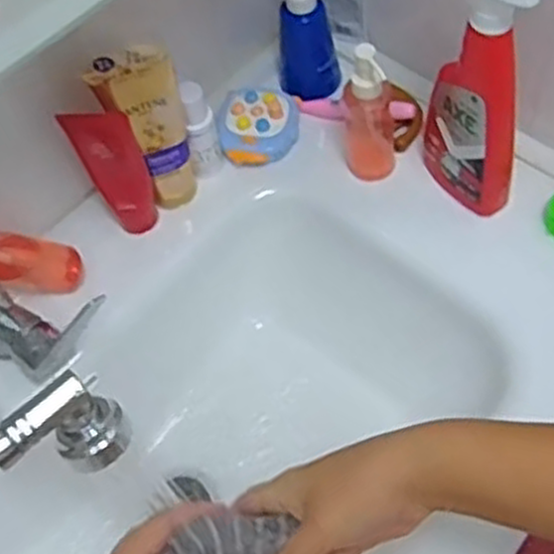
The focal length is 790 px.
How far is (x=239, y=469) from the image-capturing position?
79.4 centimetres

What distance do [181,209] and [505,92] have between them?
34.7 cm

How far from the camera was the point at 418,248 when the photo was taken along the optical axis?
75.7 cm

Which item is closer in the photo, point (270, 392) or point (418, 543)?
point (418, 543)

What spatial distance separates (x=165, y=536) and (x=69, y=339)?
0.787 feet

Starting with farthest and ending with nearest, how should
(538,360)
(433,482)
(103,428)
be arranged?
(538,360) → (103,428) → (433,482)

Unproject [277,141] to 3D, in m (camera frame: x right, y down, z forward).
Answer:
(0.001, -0.137, 0.785)

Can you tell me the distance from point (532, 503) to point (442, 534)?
185 millimetres

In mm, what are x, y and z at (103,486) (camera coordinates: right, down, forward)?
(-162, 196, 784)

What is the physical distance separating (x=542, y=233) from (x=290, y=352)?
272 millimetres

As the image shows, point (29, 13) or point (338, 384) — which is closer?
point (29, 13)

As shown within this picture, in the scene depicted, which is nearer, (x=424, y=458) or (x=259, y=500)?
(x=424, y=458)

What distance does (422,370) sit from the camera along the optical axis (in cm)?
75.1

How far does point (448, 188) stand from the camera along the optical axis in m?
0.746

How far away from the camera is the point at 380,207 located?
0.775 metres

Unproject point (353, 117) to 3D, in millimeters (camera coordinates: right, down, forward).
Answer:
(71, -146, 708)

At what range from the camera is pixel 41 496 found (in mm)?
764

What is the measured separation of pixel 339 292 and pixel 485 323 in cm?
14.9

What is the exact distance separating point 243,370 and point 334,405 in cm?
9.7

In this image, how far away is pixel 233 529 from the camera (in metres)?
0.472

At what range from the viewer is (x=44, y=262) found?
0.727 meters

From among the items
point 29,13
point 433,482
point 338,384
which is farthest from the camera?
point 338,384

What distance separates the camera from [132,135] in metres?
0.681
